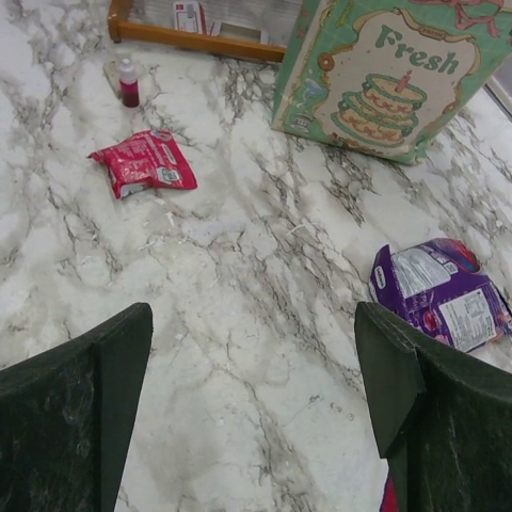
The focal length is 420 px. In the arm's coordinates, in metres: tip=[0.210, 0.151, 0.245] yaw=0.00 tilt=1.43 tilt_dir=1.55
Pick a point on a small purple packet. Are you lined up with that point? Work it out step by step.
Small purple packet: pixel (433, 283)
Going straight down, the gripper lands at: (211, 425)
Error right in the picture ≈ 0.199 m
Error up in the picture ≈ 0.122 m
Picture right, in the arm's axes = (cos(yaw), sin(yaw)) = (cos(0.00), sin(0.00)) = (1.000, 0.000)
Picture up, in the arm's axes = (-sin(yaw), cos(yaw)) = (0.000, 1.000)
Move = error right * picture right + error up * picture up = 0.199 * (1.000, 0.000) + 0.122 * (0.000, 1.000) = (0.199, 0.122) m
New position = tip + move = (0.210, 0.151) + (0.199, 0.122) = (0.409, 0.273) m
Length of the move = sqrt(0.199^2 + 0.122^2) = 0.233 m
Lined up (within 0.02 m)? 0.233 >= 0.02, so no
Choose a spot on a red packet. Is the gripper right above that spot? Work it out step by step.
Red packet: pixel (148, 160)
Going straight down, the gripper lands at: (211, 425)
Error right in the picture ≈ -0.083 m
Error up in the picture ≈ 0.259 m
Picture right, in the arm's axes = (cos(yaw), sin(yaw)) = (cos(0.00), sin(0.00)) = (1.000, 0.000)
Picture up, in the arm's axes = (-sin(yaw), cos(yaw)) = (0.000, 1.000)
Move = error right * picture right + error up * picture up = -0.083 * (1.000, 0.000) + 0.259 * (0.000, 1.000) = (-0.083, 0.259) m
New position = tip + move = (0.210, 0.151) + (-0.083, 0.259) = (0.127, 0.410) m
Length of the move = sqrt((-0.083)^2 + 0.259^2) = 0.272 m
Lined up (within 0.02 m)? 0.272 >= 0.02, so no
